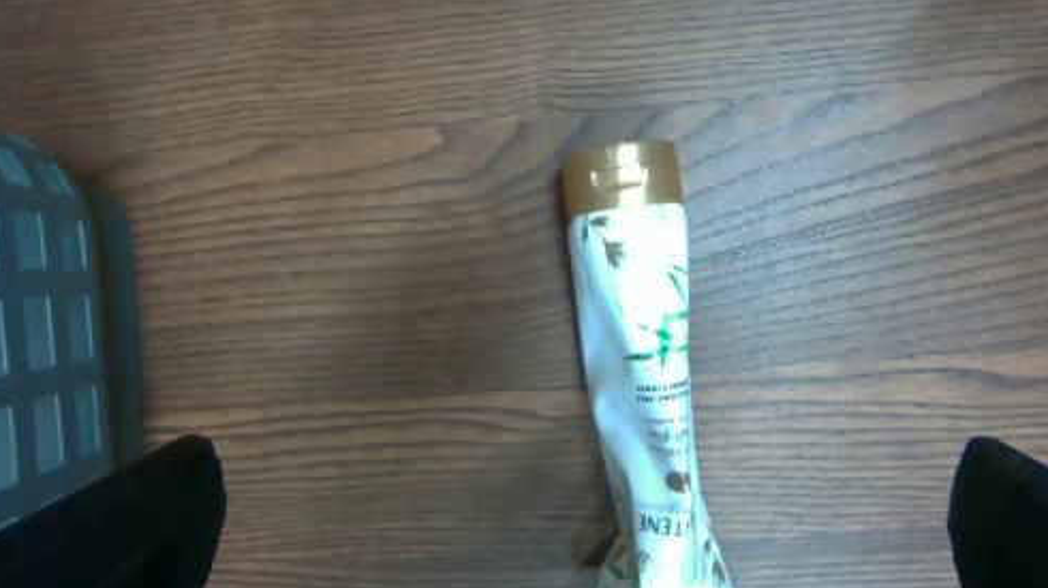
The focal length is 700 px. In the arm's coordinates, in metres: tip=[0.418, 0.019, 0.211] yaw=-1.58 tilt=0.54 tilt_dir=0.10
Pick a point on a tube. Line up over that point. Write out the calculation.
Tube: pixel (664, 571)
Going straight down, the gripper lands at: (600, 355)
Error right in the image: about 0.024 m
Error up in the image: about -0.077 m
Image right, in the arm's axes = (cos(yaw), sin(yaw)) = (cos(-1.58), sin(-1.58)) = (-0.009, -1.000)
Image up, in the arm's axes = (-sin(yaw), cos(yaw)) = (1.000, -0.009)
Move = error right * image right + error up * image up = 0.024 * (-0.009, -1.000) + (-0.077) * (1.000, -0.009) = (-0.077, -0.023) m
Goal = tip + move = (0.418, 0.019) + (-0.077, -0.023) = (0.341, -0.004) m
Length of the move = sqrt((-0.077)^2 + (-0.023)^2) = 0.080 m
Lined up before moving (within 0.02 m)? 0.080 >= 0.02, so no
